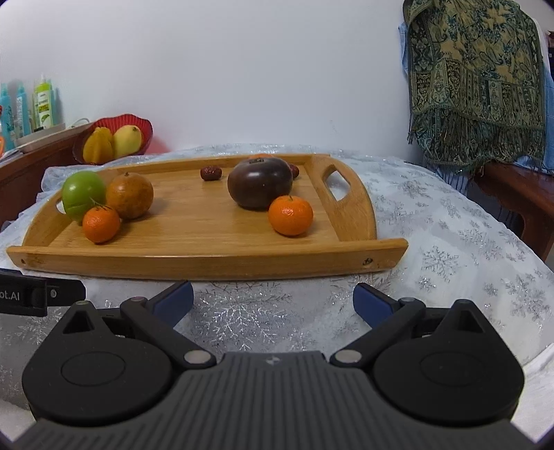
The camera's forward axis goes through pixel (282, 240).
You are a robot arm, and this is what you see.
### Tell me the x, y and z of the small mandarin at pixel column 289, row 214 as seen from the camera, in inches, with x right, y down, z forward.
(0.5, -0.2, 8.2)

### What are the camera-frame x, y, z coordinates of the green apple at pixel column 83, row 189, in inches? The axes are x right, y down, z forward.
(-8.0, -1.3, 8.6)

